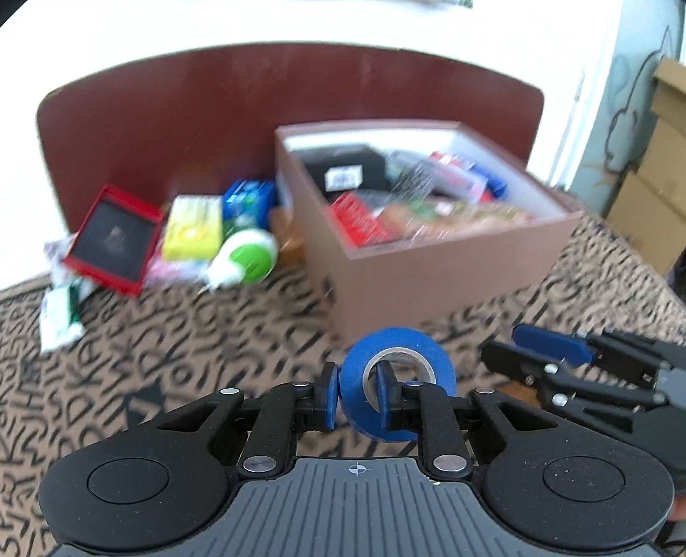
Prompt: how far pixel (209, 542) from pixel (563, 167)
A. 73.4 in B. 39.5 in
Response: B.

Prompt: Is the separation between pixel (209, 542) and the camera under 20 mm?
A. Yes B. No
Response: B.

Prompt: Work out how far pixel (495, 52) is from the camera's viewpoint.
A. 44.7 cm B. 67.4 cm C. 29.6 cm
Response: A.

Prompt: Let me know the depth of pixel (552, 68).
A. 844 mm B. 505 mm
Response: B.

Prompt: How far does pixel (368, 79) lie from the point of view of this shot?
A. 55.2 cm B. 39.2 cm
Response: B.

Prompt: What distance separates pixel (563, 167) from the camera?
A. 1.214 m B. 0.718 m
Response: B.

